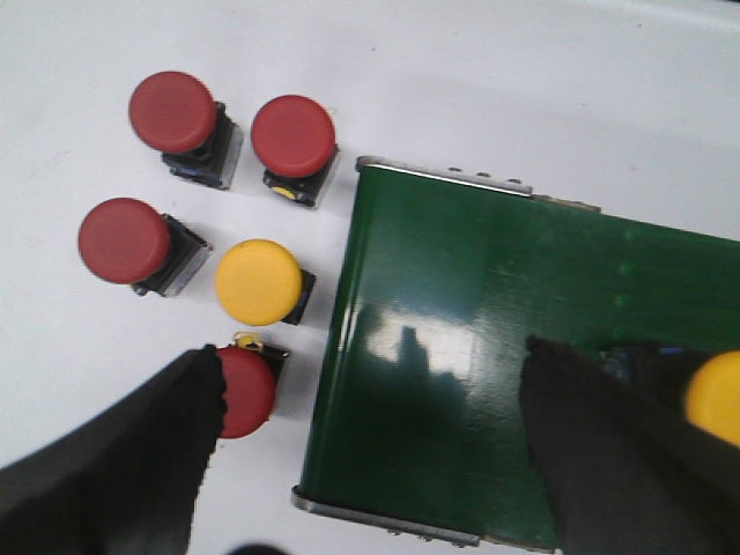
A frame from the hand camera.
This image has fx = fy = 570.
is the camera less than 10 cm away from the spot at (524, 335)
No.

Depth estimate for the spot at (50, 419), please. Measure in centimeters.
31.1 cm.

Work out how far the spot at (248, 46) is from the camera's viewpoint. Measure in centimeters.
34.0 cm.

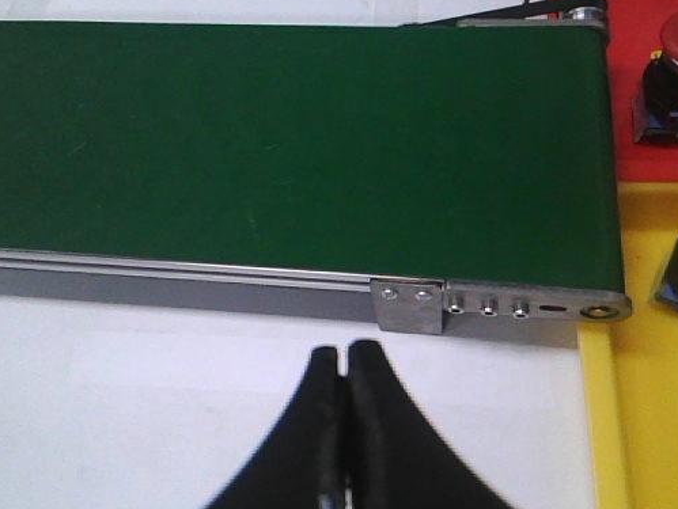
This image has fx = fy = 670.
is the camera less than 43 cm away from the spot at (218, 268)
Yes.

Depth estimate for the spot at (552, 403), please. Measure in centimeters.
34.7 cm.

Work out how far the spot at (595, 171) is from the camera's viewpoint. Measure in centimeters.
31.8 cm.

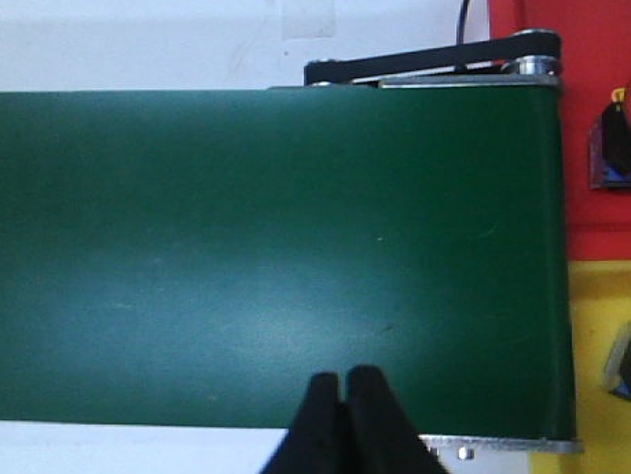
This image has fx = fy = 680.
is the camera less than 15 cm away from the spot at (355, 436)
Yes.

Depth estimate for the spot at (80, 294), please. Measure in centimeters.
29.7 cm.

Work out how far the spot at (622, 210) is from the camera's viewpoint. Measure in centimeters.
34.6 cm.

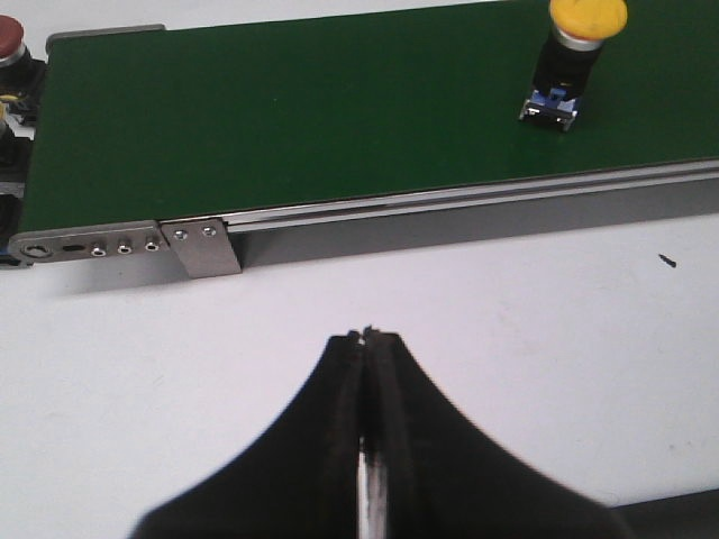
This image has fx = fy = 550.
is the camera less than 70 cm away from the spot at (138, 230)
Yes.

Depth estimate for the spot at (206, 191), please. Measure in centimeters.
31.4 cm.

Work out how far the spot at (223, 152) is from the camera's viewpoint. Measure in centimeters.
32.8 cm.

